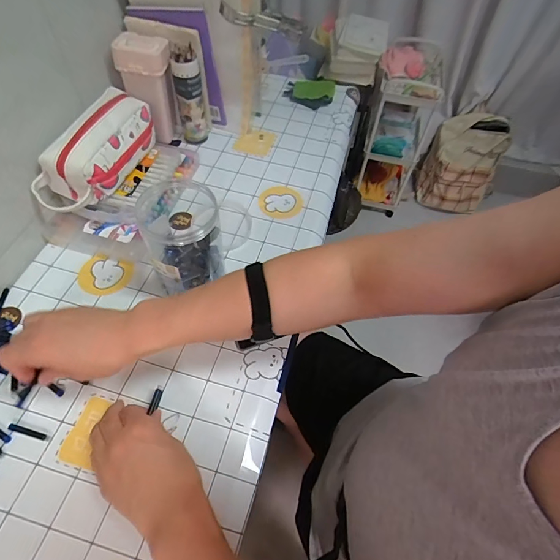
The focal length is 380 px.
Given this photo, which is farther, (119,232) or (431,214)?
(431,214)

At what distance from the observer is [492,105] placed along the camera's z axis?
5.533 feet

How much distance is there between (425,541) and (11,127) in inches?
26.08

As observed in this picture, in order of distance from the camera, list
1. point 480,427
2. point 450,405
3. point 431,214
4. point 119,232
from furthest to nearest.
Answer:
point 431,214 → point 119,232 → point 450,405 → point 480,427

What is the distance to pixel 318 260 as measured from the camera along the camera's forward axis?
39.0cm

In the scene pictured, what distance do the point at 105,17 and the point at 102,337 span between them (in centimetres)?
56.1

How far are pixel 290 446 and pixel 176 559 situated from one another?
0.778 m

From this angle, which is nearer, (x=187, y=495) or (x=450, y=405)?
(x=450, y=405)

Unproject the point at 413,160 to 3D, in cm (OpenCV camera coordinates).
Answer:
(55.7, -50.1, 157.4)

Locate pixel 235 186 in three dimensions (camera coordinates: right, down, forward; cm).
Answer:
(-8.3, -17.6, 70.7)

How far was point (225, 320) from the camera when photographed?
395 millimetres

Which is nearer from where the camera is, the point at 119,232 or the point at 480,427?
the point at 480,427

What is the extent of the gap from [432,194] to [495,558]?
174.8 cm

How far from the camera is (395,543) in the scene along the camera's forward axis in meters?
0.316

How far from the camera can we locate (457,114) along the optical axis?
5.708 ft

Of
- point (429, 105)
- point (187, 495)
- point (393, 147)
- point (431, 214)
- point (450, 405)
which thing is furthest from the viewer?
point (431, 214)

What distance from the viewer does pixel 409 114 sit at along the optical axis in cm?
170.4

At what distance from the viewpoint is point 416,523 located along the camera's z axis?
0.987 feet

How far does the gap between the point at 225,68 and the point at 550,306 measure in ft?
2.236

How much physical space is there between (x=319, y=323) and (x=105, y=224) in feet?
1.279

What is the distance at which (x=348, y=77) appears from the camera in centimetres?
140.4

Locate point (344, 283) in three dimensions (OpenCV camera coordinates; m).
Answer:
(0.066, 0.003, 0.383)

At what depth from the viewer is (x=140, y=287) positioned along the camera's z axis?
1.911ft
